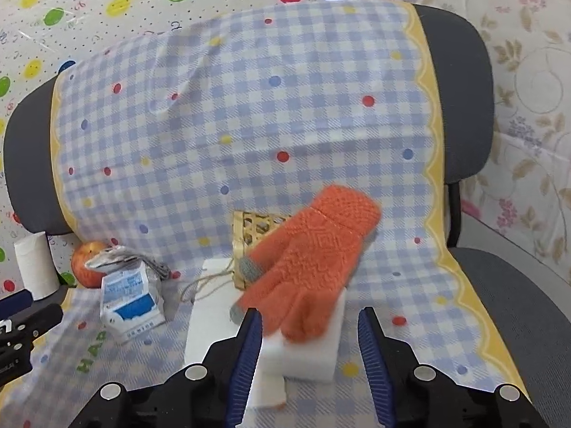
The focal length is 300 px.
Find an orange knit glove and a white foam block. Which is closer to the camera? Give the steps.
Orange knit glove: pixel (310, 262), depth ≈ 27.8 cm
White foam block: pixel (305, 355), depth ≈ 22.1 cm
Depths: 22.1 < 27.8
Closer to the camera: white foam block
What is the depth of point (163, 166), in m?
0.336
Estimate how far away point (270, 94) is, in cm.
32.7
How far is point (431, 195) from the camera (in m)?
0.377
